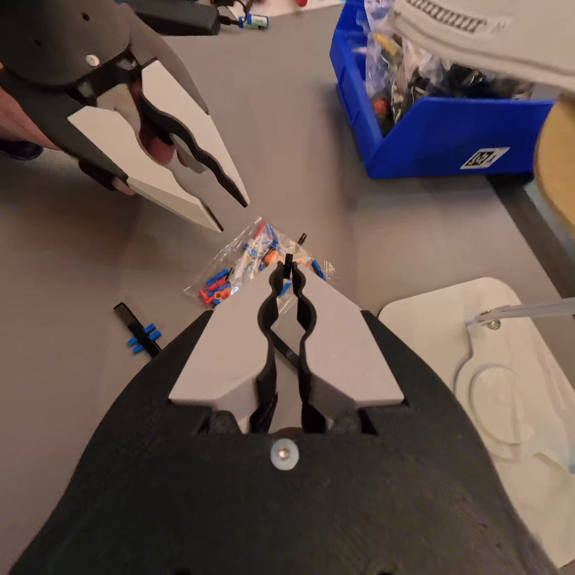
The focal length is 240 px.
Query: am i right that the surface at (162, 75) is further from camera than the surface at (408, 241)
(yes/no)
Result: no
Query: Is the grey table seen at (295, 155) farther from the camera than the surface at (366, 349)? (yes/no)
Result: yes
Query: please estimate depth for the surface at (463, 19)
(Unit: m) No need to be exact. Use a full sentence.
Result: The camera is separated from the surface at (463, 19) by 0.16 m.
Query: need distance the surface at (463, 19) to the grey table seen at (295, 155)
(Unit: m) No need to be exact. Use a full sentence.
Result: distance from the surface at (463, 19) to the grey table seen at (295, 155) is roughly 0.18 m
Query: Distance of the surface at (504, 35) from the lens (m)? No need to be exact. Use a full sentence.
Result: The range from the camera to the surface at (504, 35) is 0.13 m.
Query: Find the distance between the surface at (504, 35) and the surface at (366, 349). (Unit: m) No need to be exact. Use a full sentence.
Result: The real-world distance between the surface at (504, 35) and the surface at (366, 349) is approximately 0.19 m.
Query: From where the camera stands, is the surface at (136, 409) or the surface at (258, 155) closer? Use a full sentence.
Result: The nearer to the camera, of the surface at (136, 409) and the surface at (258, 155), is the surface at (136, 409).
